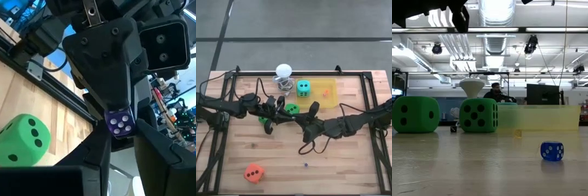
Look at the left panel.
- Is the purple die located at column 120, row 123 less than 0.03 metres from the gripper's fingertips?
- Yes
